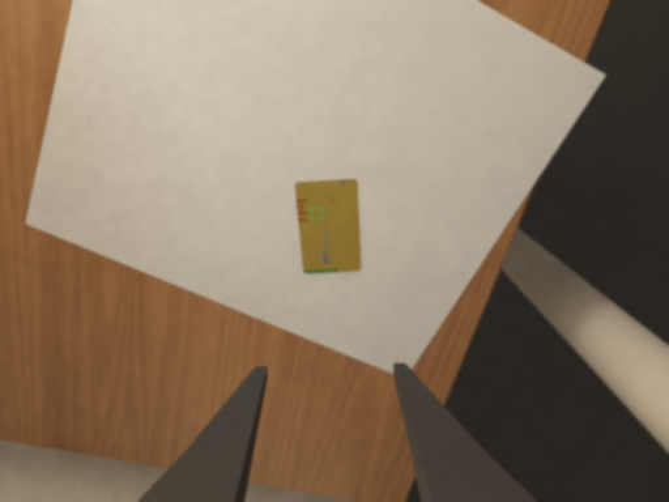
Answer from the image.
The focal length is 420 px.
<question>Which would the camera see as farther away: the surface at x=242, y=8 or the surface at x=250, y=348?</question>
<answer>surface at x=250, y=348</answer>
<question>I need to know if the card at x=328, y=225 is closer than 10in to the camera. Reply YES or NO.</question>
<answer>NO</answer>
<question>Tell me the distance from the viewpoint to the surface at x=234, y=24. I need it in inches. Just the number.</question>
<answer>12.3</answer>
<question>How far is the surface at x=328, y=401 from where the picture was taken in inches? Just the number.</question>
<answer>17.4</answer>
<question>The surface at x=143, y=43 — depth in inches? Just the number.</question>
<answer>12.5</answer>
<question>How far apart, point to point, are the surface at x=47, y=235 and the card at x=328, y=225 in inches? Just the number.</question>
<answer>10.0</answer>
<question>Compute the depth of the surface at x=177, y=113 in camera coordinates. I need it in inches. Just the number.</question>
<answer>13.2</answer>
